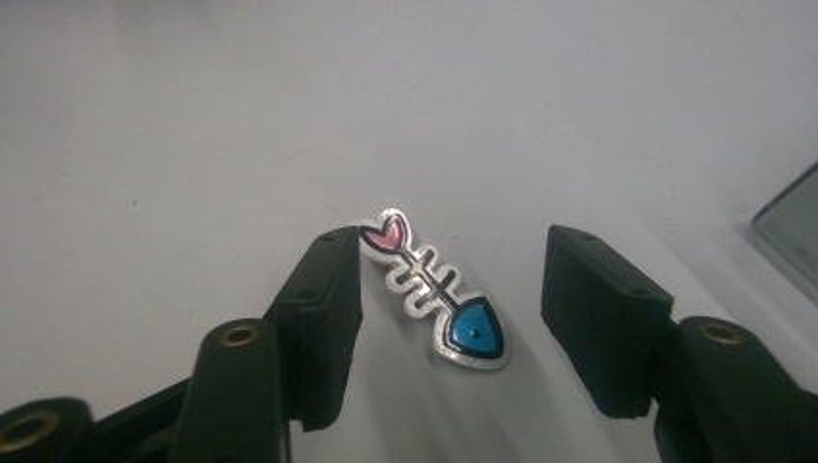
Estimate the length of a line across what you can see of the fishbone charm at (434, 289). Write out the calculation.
Physical span: about 5.9 cm
Opposite edges: (380, 216), (494, 369)
Span in the image = sqrt((494 - 380)^2 + (369 - 216)^2) = 191 px
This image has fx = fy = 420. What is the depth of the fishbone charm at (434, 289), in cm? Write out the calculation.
Distance = focal length * physical span / span in the image = 420 * 5.9 / 191 = 13.0 cm
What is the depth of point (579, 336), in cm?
8.2
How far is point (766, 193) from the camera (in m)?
0.15
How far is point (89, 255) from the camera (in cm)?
12.8
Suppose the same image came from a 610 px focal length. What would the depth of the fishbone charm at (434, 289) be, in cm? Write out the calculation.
Distance = focal length * physical span / span in the image = 610 * 5.9 / 191 = 18.8 cm
